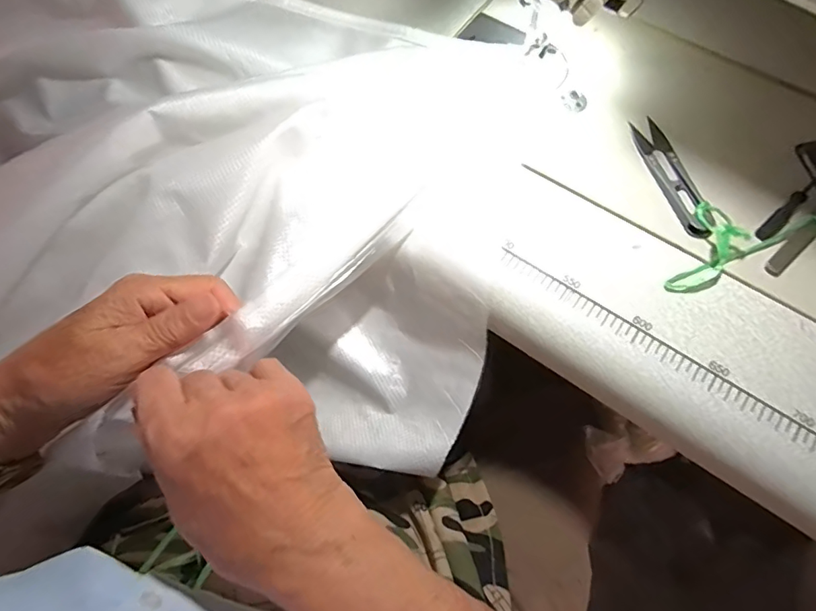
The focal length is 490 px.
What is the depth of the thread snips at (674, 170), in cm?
34.2
